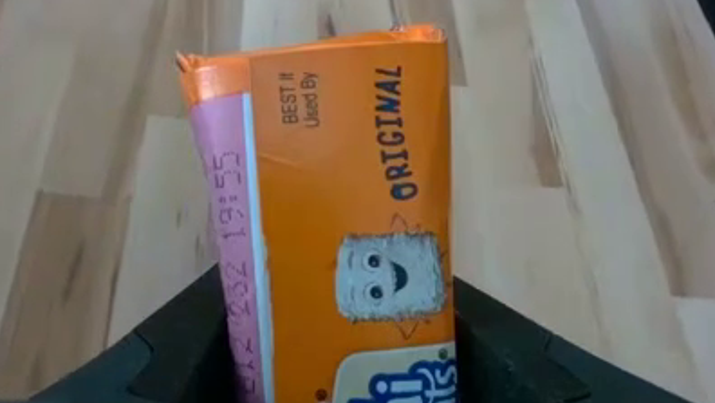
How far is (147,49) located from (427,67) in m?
0.271

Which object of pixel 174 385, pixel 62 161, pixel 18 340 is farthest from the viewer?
pixel 62 161

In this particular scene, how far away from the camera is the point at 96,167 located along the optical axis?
267mm

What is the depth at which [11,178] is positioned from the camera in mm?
254

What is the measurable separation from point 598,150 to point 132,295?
0.864ft

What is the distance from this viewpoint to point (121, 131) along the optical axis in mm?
281

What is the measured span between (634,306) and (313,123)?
0.905 ft

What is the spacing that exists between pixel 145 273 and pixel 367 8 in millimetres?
214

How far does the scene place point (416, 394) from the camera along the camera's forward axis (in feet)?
0.241

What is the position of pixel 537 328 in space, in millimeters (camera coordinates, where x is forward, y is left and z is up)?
(82, -23, -17)

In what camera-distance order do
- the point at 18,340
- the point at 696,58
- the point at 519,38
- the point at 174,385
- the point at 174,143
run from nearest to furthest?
the point at 174,385 < the point at 18,340 < the point at 174,143 < the point at 519,38 < the point at 696,58

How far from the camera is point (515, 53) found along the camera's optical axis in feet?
1.227

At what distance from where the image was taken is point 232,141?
7.3 centimetres

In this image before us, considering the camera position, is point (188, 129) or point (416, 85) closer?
point (416, 85)

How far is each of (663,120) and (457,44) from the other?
130 mm

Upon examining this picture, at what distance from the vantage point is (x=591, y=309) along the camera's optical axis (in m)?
0.297

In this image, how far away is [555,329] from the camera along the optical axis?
0.942ft

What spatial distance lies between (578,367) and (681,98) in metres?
0.370

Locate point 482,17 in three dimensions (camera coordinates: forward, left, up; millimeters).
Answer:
(384, -78, 118)

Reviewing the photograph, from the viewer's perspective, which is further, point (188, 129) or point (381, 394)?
point (188, 129)

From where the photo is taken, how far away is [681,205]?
13.52 inches

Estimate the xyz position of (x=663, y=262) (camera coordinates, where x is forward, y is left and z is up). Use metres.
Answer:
(0.321, -0.154, -0.031)
